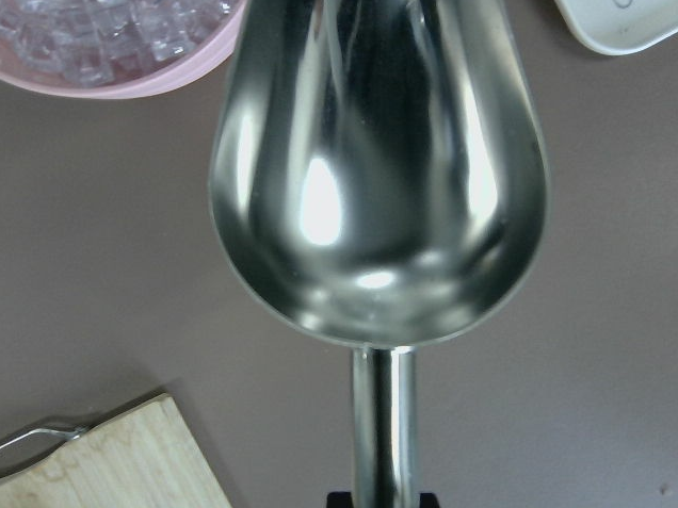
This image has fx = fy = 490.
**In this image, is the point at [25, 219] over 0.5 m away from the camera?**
No.

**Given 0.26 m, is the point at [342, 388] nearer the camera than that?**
No.

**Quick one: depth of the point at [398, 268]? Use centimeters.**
12.2

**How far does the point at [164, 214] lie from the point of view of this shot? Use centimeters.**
33.6

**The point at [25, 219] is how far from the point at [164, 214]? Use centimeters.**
9.9

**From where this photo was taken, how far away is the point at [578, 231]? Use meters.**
0.322

